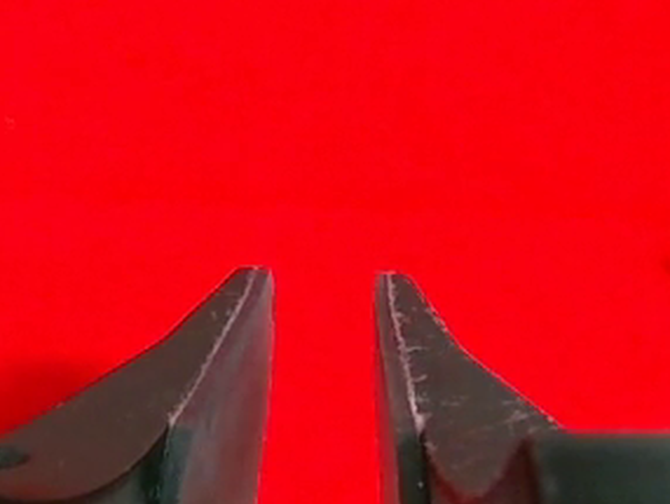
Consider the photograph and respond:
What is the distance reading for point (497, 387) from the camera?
0.326ft

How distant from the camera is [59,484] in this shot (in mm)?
73

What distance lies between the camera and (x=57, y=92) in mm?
190

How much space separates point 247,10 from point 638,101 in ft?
0.550

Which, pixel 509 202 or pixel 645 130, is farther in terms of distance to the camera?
pixel 645 130

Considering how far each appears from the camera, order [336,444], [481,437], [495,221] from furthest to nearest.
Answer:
[495,221]
[336,444]
[481,437]

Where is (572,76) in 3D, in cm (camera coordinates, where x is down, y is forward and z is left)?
(-5.8, 30.1, -7.9)

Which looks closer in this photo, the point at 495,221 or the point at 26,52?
the point at 26,52

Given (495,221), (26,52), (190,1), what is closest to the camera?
(26,52)

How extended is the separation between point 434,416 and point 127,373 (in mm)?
36

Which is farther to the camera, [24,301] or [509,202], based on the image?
[509,202]

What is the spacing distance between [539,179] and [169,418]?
0.717ft

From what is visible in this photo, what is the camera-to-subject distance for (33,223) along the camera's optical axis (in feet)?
0.620

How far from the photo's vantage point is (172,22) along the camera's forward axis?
206 mm

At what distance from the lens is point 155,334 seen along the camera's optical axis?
0.115m

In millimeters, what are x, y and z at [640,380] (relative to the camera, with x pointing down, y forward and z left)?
(45, 328, -109)

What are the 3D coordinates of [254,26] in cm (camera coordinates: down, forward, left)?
(-5.5, 22.1, 1.9)

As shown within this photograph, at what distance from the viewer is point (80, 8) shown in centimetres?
19.2

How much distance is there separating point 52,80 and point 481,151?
5.24 inches

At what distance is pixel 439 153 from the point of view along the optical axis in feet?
0.864

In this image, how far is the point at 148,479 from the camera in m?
0.085

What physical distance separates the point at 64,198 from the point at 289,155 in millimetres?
60

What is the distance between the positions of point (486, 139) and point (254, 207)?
87mm
